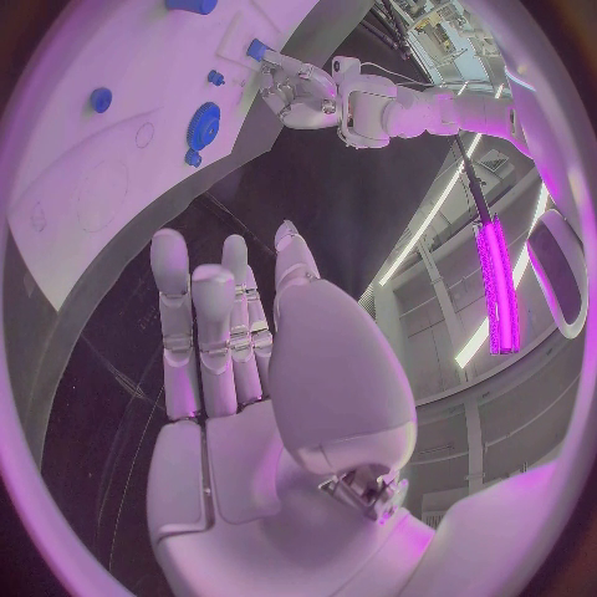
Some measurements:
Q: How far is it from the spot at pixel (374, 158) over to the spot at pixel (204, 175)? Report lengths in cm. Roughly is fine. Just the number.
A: 112
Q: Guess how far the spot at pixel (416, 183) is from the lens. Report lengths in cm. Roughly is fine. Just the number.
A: 100
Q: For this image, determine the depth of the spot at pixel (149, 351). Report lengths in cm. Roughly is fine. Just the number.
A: 52
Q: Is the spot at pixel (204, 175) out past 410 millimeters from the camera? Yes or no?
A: no
